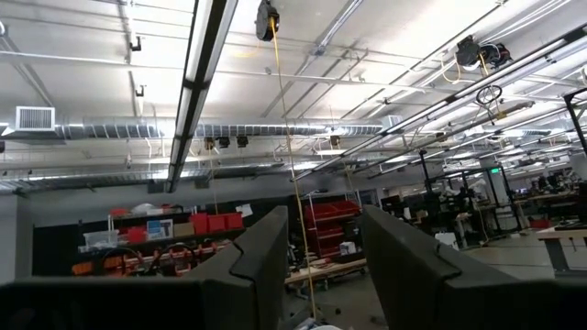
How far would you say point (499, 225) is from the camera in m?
5.31

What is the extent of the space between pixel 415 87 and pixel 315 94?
4.817 feet

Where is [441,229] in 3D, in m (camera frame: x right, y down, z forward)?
(1.810, 0.776, 3.632)

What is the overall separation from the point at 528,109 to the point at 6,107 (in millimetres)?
7475

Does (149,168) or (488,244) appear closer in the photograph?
(149,168)

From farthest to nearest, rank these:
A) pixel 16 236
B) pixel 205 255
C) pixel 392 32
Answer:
pixel 16 236
pixel 392 32
pixel 205 255

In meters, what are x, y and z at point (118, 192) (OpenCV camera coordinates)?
(-2.879, 0.430, 4.814)

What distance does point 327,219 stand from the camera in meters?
5.18

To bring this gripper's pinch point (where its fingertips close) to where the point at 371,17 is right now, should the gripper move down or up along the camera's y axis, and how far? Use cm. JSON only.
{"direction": "up", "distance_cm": 146.0}

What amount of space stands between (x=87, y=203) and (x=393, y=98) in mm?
5062

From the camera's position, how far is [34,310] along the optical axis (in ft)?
0.12

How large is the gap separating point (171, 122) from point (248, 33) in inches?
61.58

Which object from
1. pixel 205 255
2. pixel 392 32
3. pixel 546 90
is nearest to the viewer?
pixel 205 255

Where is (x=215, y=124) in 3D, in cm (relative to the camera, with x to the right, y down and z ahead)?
(-107.2, -57.2, 398.7)

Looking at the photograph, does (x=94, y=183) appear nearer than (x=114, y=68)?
No

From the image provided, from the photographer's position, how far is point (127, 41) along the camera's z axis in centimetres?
262.5

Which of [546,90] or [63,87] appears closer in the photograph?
[63,87]

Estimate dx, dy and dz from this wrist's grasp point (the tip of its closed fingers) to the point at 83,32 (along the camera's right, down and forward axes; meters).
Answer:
(-1.782, -1.146, 2.353)

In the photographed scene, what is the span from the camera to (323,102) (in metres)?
4.30

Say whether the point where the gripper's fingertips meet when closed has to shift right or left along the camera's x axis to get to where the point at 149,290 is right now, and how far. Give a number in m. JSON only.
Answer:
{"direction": "left", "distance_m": 0.027}

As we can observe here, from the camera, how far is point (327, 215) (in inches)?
204.62

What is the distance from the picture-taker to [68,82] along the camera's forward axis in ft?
9.78

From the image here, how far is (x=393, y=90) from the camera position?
4.31 meters

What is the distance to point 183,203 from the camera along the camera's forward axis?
498.6cm

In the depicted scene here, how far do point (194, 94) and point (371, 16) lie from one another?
1838 millimetres

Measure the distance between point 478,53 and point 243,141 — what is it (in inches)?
138.96

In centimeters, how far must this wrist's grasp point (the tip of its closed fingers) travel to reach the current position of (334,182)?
559.1
